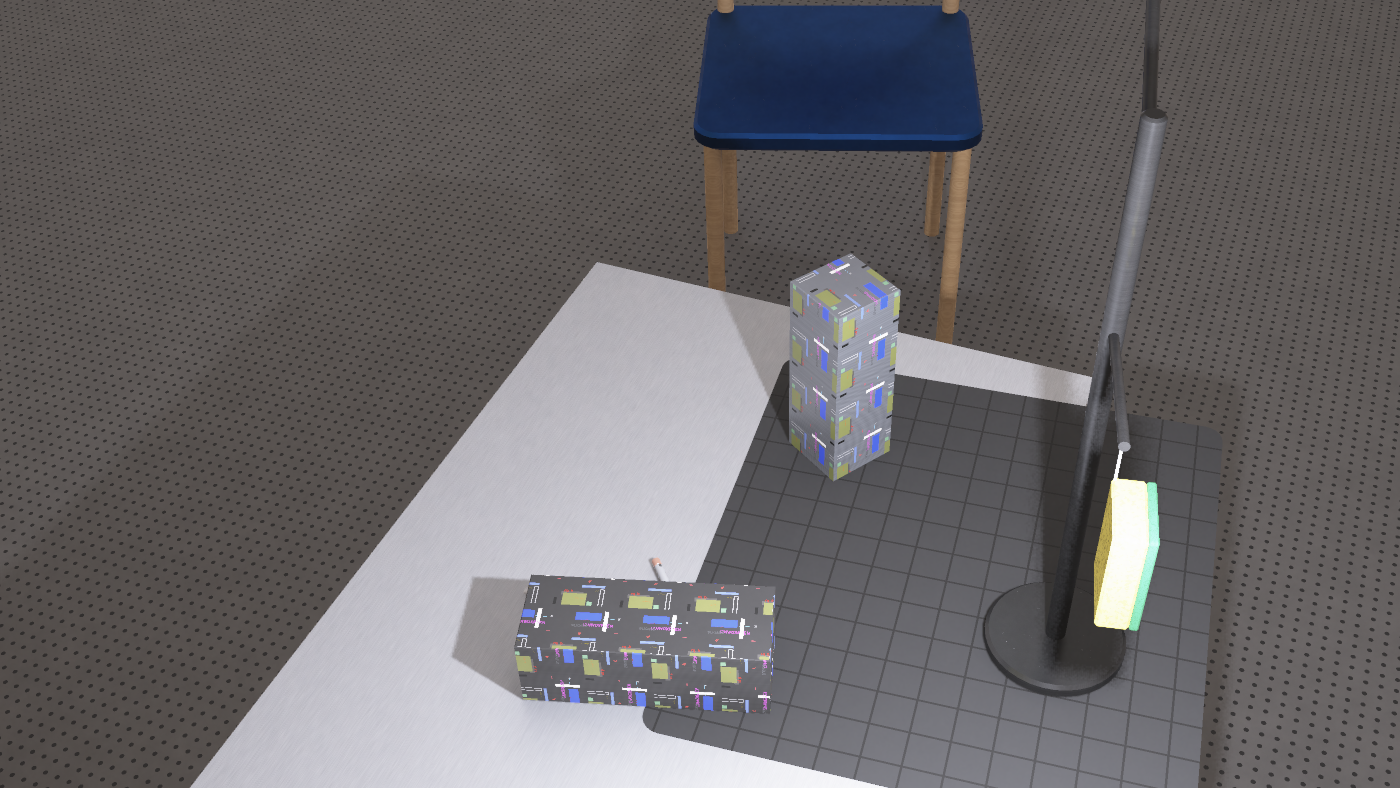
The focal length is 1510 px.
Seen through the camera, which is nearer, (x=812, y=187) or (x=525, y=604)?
(x=525, y=604)

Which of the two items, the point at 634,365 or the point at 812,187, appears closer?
the point at 634,365

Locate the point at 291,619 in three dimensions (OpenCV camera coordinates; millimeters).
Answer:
(-594, 328, 2202)

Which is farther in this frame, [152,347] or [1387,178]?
[1387,178]

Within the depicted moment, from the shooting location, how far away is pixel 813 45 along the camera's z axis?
2.482 metres

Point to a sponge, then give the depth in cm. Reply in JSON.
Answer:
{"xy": [1126, 554], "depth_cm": 93.9}

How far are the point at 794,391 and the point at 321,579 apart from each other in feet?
3.581

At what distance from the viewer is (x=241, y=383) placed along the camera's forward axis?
2.601m

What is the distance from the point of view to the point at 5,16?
3647 millimetres

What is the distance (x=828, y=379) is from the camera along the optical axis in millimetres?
1367

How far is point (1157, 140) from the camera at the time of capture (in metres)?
0.948

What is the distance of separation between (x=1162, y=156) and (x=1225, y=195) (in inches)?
6.59

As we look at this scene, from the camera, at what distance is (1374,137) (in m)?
3.057

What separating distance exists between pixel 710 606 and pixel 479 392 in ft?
4.555

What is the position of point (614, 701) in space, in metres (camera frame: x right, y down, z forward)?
(-0.071, 0.254, 1.250)

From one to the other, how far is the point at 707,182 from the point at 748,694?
126.7 centimetres

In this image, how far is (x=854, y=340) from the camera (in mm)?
1338

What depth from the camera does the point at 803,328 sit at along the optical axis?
53.80 inches
